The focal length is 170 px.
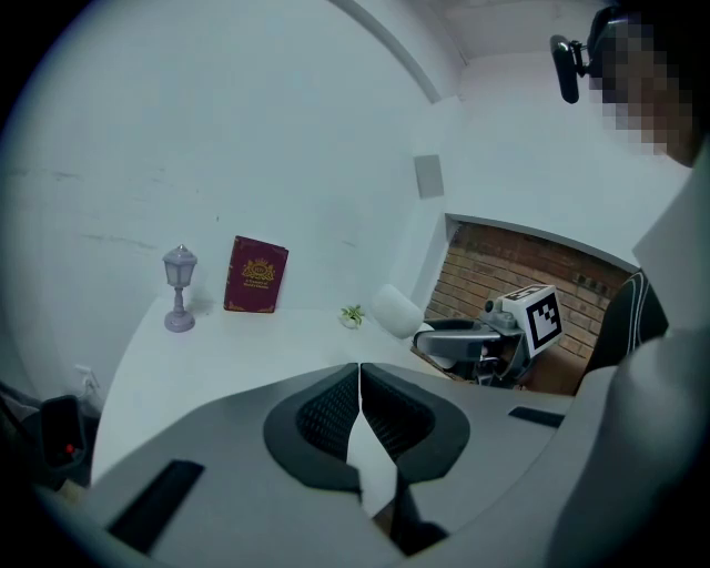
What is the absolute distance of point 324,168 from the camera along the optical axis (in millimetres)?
506

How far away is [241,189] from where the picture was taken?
0.383 m

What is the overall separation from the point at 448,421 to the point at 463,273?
990 millimetres

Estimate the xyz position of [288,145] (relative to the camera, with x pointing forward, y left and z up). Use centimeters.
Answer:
(41.0, 20.8, 42.4)

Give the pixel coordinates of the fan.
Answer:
(394, 308)

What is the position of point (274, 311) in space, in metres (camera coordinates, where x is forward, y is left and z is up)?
(0.543, 0.285, -0.098)

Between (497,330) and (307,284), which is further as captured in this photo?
(307,284)

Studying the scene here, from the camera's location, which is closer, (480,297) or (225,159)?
(225,159)

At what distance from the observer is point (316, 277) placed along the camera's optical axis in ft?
2.087

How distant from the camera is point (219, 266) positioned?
1.355 feet

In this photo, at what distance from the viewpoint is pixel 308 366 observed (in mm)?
365

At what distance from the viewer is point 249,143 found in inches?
13.46

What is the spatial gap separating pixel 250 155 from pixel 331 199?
29.8 cm

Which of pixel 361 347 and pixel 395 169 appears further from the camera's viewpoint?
pixel 395 169

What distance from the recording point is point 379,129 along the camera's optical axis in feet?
1.859

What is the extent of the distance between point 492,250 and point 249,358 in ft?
3.625

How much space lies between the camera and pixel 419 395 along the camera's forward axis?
0.203ft

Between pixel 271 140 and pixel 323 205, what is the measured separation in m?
0.271
